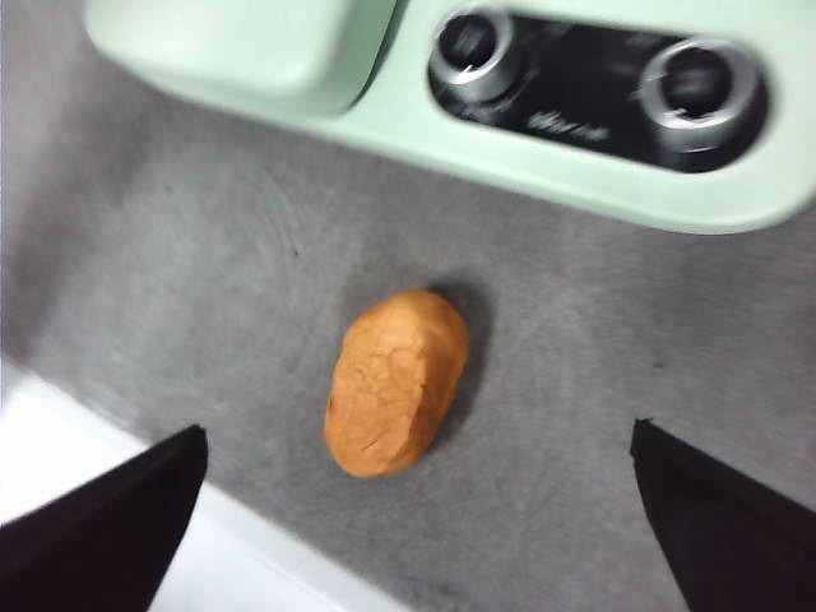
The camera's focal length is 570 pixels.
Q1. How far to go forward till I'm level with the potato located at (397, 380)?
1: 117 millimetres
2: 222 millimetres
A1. 1

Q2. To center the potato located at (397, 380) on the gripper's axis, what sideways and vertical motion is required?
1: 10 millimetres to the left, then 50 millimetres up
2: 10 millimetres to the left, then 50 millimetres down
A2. 2

